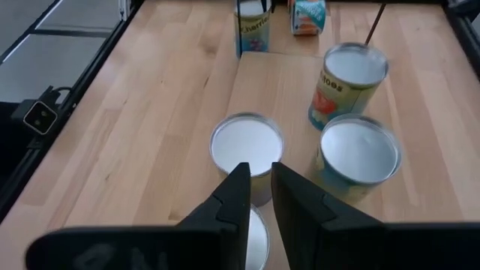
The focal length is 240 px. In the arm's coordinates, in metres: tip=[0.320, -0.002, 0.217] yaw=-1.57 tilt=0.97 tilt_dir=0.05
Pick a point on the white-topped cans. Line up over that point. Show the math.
White-topped cans: pixel (247, 146)
Where the gripper would land: (259, 256)
Error right in the image ≈ -0.008 m
Error up in the image ≈ 0.070 m
Image right, in the arm's axes = (cos(yaw), sin(yaw)) = (cos(-1.57), sin(-1.57)) = (0.001, -1.000)
Image up, in the arm's axes = (-sin(yaw), cos(yaw)) = (1.000, 0.001)
Move = error right * image right + error up * image up = -0.008 * (0.001, -1.000) + 0.070 * (1.000, 0.001) = (0.070, 0.008) m
New position = tip + move = (0.320, -0.002) + (0.070, 0.008) = (0.390, 0.006) m
Length of the move = sqrt(0.070^2 + 0.008^2) = 0.070 m
Lined up to begin with (within 0.02 m)? 0.070 >= 0.02, so no
